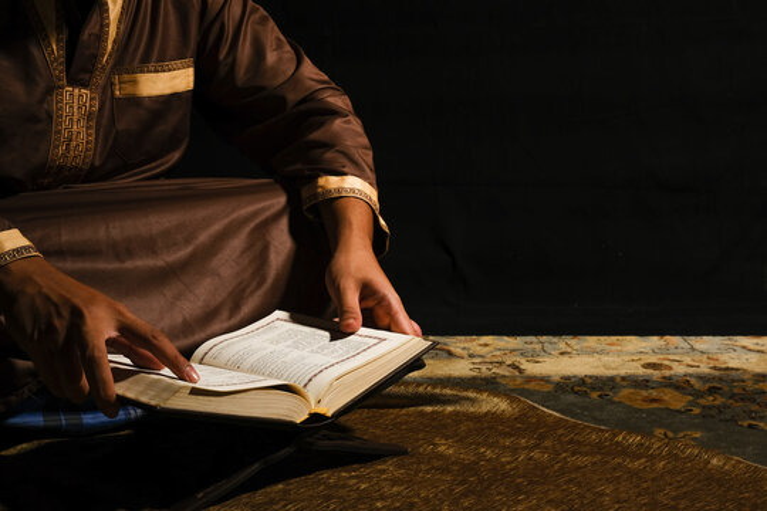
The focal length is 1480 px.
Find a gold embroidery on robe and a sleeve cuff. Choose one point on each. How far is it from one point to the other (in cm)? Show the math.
Gold embroidery on robe: at (154, 78), depth ~ 184.8 cm
Sleeve cuff: at (347, 190), depth ~ 182.4 cm
Gap across the image ~ 27.9 cm
Depth gap = 184.8 - 182.4 = 2.4 cm
Total distance = sqrt(gap across the image**2 + depth gap**2) = sqrt(27.9**2 + 2.4**2) = 28.0 cm
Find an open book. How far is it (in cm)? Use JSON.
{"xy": [274, 371], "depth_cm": 153.1}
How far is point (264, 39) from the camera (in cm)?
195.4
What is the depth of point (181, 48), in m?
1.884
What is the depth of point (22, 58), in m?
1.724
